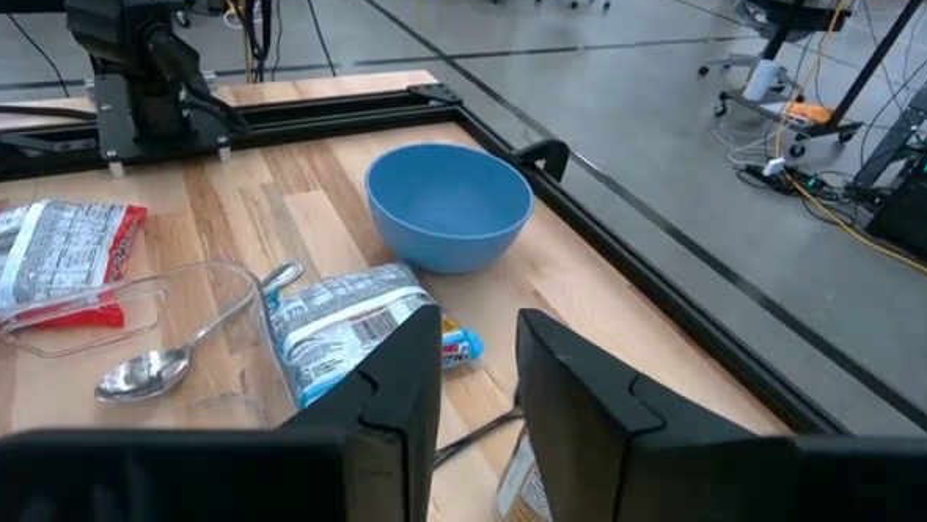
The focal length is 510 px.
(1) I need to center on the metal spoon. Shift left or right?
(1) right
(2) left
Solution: 2
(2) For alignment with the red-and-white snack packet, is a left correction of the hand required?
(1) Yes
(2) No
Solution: 1
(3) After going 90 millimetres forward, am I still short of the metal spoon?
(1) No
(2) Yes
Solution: 2
